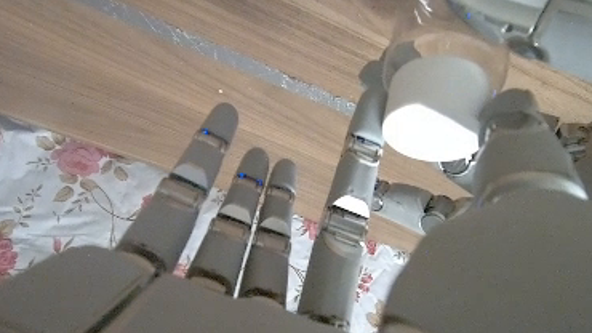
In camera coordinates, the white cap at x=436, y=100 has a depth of 5.3 in.
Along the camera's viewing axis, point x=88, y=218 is 19.0 in out.
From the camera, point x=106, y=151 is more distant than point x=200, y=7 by 8.6 in.
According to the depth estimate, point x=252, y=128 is 16.2 in from the camera.
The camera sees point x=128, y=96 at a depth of 15.7 in.
